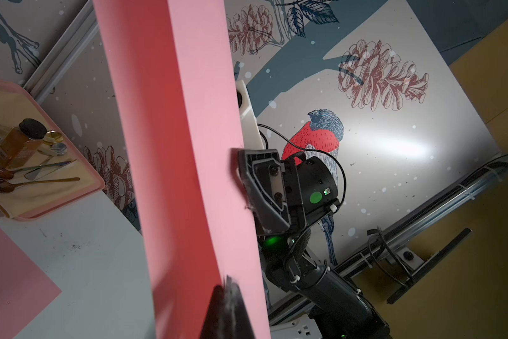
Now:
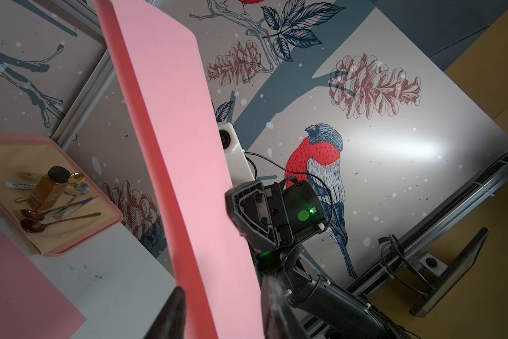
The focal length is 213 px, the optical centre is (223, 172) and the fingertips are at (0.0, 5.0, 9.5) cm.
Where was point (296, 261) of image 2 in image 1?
[305, 247]
